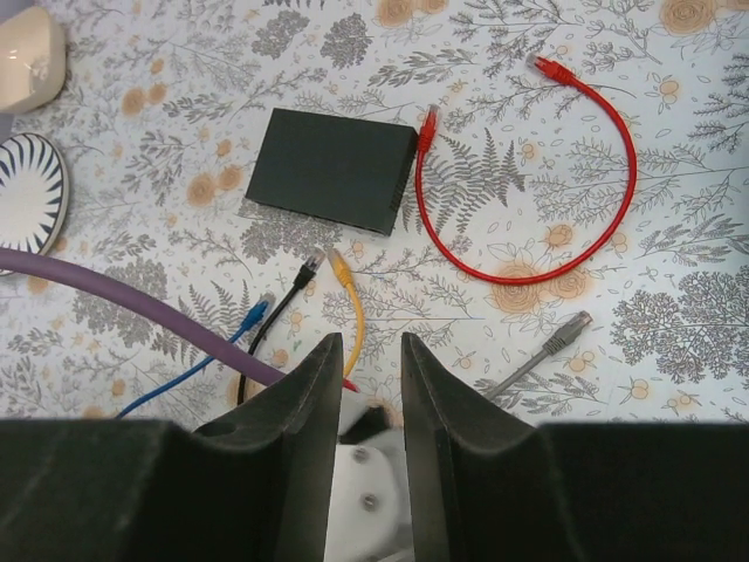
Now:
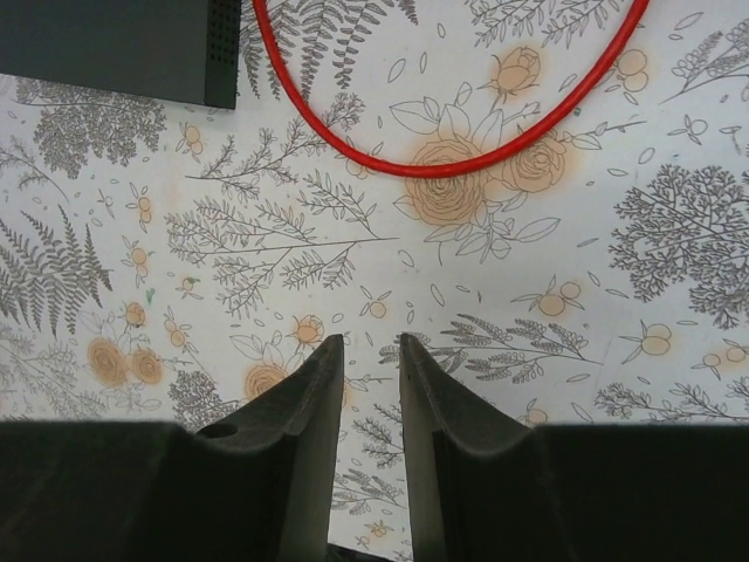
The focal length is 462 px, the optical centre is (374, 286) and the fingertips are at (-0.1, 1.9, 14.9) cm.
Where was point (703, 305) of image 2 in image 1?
[664, 368]
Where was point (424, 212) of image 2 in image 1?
[502, 304]
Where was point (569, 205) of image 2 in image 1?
[587, 307]
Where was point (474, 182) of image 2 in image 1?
[533, 290]
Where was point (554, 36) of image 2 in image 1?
[579, 222]
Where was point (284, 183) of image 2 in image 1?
[415, 280]
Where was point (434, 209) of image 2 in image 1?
[508, 303]
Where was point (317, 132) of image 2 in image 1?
[443, 253]
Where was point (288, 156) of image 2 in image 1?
[420, 265]
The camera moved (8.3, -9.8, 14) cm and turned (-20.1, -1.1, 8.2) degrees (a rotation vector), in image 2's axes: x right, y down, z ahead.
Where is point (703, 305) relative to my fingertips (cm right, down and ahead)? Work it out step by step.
Same point in image 1: (664, 368)
Lens distortion: small
Corrected for the turn = (664, 368) rotated by (20.1, 1.1, -8.2) degrees = (678, 160)
Disparity in y = 160 - 305 = -145 px
Pixels from centre = 160 - 286 = -126 px
Depth = (focal length * move down - pixels from centre * move ahead) / disparity = (462 * (-9.8) - (-126) * 14) / (-145) = (-4527.6 - (-1764)) / (-145) = -2763.6 / (-145) = 19.1 cm
Right of the camera ≈ 13.8 cm
Down from the camera ≈ 0.8 cm
From the fingertips = (right, down, depth) - fingertips = (13.8, 0.8, 19.1) - (-0.1, 1.9, 14.9) = (13.9, -1.1, 4.2) cm
If I closed now, would that point be between the fingertips? no
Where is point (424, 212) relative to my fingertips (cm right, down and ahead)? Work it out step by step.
Same point in image 1: (502, 304)
Lens distortion: small
Corrected for the turn = (502, 304) rotated by (20.1, 1.1, -8.2) degrees = (508, 116)
Disparity in y = 116 - 212 = -96 px
Pixels from centre = 116 - 286 = -170 px
Depth = (focal length * move down - pixels from centre * move ahead) / disparity = (462 * (-9.8) - (-170) * 14) / (-96) = (-4527.6 - (-2380)) / (-96) = -2147.6 / (-96) = 22.4 cm
Right of the camera = (x - centre x) * depth / focal length = (424 - 374) * 22.4 / 462 = 2.4 cm
Down from the camera = (y - centre y) * depth / focal length = (212 - 286) * 22.4 / 462 = -3.6 cm
From the fingertips = (right, down, depth) - fingertips = (2.4, -3.6, 22.4) - (-0.1, 1.9, 14.9) = (2.5, -5.5, 7.5) cm
If I closed now, would that point be between the fingertips? no
